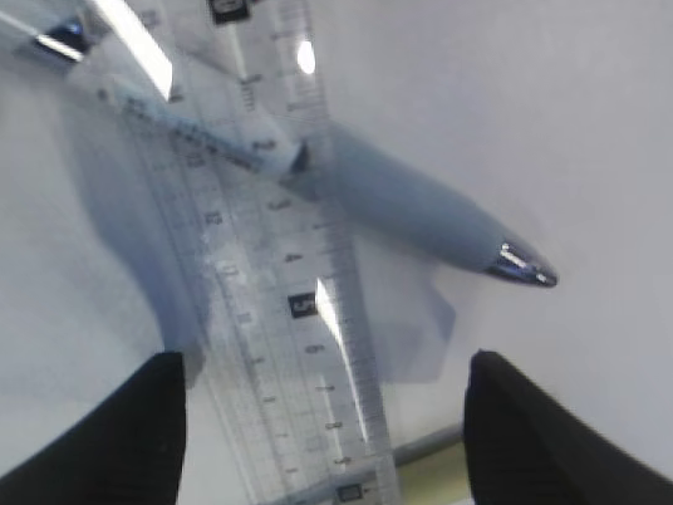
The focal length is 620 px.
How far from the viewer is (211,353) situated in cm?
11.9

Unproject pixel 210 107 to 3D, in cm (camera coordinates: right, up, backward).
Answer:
(-1.8, 2.1, -8.7)

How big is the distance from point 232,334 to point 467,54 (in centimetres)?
6.4

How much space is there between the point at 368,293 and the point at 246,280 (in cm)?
2.3

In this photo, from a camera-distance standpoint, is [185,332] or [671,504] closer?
[671,504]

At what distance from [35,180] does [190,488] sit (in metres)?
0.078

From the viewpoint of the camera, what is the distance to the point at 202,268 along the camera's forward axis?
0.108 m

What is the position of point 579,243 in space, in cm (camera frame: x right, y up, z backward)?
(4.4, 0.2, -11.5)

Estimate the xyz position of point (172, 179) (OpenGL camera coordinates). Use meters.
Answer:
(-0.026, 0.012, -0.098)

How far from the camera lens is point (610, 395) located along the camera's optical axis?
138 millimetres

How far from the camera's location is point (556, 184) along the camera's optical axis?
0.355ft

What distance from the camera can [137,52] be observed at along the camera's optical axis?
82mm

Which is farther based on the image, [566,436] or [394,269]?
[394,269]

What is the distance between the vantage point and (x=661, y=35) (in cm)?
9.6

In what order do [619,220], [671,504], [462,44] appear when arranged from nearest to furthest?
[671,504]
[462,44]
[619,220]

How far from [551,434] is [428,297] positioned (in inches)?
1.42

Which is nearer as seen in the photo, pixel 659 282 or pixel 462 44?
pixel 462 44

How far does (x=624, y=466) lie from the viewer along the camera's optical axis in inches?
3.21

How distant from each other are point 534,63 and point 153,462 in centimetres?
8.7

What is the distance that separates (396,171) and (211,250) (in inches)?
1.35

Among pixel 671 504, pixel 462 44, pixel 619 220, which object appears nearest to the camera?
pixel 671 504

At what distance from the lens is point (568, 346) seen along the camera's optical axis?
0.423 feet

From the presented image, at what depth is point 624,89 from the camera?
0.330 feet
